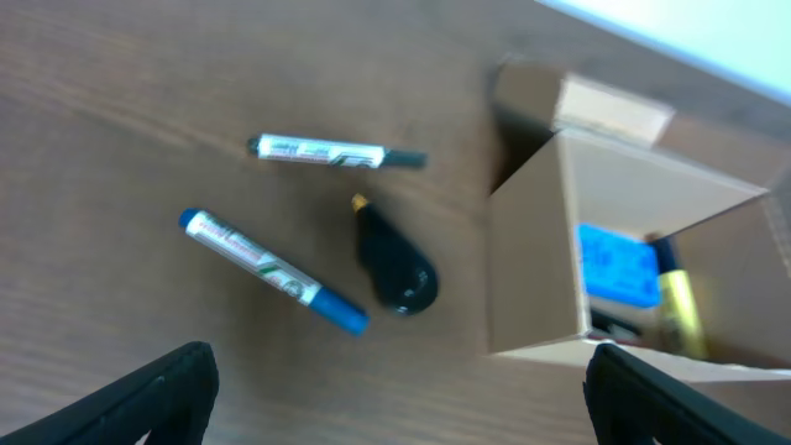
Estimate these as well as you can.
The camera is separated from the smooth white cylindrical whiteboard marker @ x=207, y=229 by 256 millimeters.
The box @ x=638, y=171 lies roughly 285 millimeters from the fingertips.
Depth-wise, along the approach, the blue block @ x=619, y=258 lies in front of the fingers by 218 millimeters.
